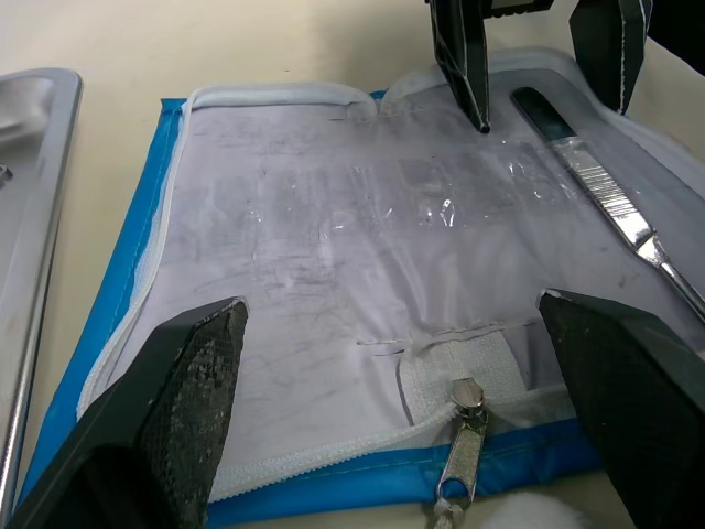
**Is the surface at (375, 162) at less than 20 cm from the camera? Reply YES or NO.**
YES.

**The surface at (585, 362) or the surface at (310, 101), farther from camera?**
surface at (310, 101)

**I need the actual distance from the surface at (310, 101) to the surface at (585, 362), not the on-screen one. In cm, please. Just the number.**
14.6

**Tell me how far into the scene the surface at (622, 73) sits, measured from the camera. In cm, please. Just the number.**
13.8

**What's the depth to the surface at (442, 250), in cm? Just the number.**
12.0

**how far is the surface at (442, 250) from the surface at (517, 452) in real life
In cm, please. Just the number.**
5.4

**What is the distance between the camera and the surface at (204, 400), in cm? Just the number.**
7.2

